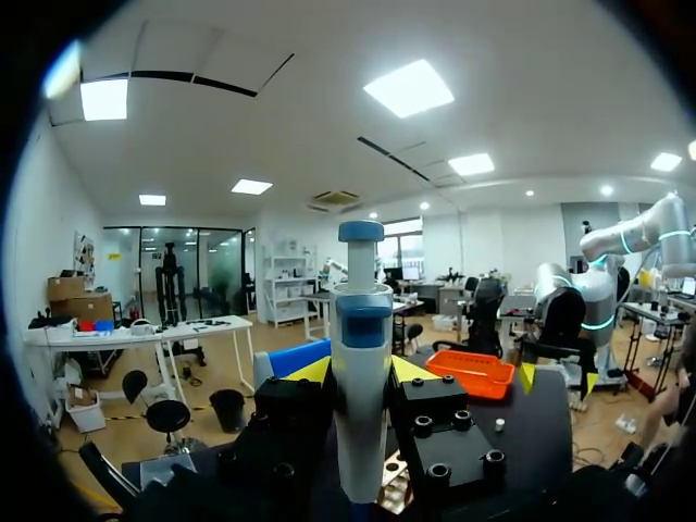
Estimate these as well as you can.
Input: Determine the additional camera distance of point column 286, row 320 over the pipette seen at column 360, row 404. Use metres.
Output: 4.64 metres
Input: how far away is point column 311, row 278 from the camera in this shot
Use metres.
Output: 5.29 metres
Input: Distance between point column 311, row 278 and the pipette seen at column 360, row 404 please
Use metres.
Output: 5.33 metres
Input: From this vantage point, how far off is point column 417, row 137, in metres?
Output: 2.28 metres
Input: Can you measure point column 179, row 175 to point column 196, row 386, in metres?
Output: 2.92 metres
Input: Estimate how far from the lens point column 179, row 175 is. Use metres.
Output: 2.46 metres
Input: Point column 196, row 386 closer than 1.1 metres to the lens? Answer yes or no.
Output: No
